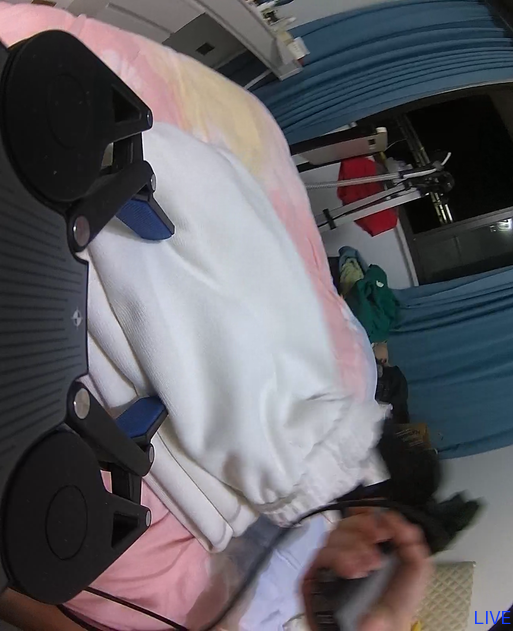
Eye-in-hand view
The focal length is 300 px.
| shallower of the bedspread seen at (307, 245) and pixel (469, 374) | the bedspread seen at (307, 245) |
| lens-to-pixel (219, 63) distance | 1.70 m |
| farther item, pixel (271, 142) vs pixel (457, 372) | pixel (457, 372) |
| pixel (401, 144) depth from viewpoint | 1.92 m |
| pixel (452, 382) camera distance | 1.72 m |
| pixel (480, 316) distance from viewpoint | 1.48 m |
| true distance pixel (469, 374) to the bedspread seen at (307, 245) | 1.93 m |
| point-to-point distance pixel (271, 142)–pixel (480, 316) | 1.83 m |
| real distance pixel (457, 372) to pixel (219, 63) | 2.93 m |
